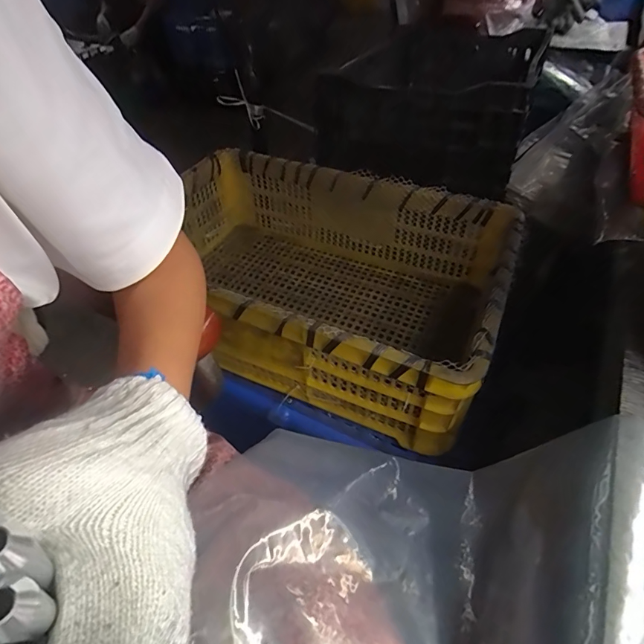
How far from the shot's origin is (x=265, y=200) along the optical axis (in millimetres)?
953

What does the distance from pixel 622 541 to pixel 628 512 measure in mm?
19

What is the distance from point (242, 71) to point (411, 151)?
528mm

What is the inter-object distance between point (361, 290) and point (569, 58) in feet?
4.803

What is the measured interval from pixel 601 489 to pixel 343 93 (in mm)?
787

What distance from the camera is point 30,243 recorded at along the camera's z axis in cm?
22.2

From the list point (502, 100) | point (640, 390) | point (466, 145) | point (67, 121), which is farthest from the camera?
point (466, 145)

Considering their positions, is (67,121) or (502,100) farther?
(502,100)

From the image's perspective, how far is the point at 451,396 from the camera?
0.496 m

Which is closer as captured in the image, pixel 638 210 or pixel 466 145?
pixel 638 210

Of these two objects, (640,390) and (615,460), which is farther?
(640,390)

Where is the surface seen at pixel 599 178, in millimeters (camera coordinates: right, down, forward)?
(382, -198, 576)

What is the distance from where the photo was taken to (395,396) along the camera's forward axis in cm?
54.8

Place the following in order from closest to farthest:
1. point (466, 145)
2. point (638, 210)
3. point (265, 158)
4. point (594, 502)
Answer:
point (594, 502), point (638, 210), point (466, 145), point (265, 158)

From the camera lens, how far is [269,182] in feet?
2.999

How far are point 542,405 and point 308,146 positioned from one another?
0.868m

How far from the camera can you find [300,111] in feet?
4.218

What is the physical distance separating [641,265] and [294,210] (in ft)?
2.230

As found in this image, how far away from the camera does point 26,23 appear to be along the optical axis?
20.1cm

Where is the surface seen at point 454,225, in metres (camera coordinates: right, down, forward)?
(0.249, -0.181, 0.786)

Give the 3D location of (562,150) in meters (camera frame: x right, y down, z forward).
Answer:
(0.597, -0.425, 1.039)

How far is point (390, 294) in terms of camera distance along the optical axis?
0.836m

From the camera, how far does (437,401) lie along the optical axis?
52.2 centimetres
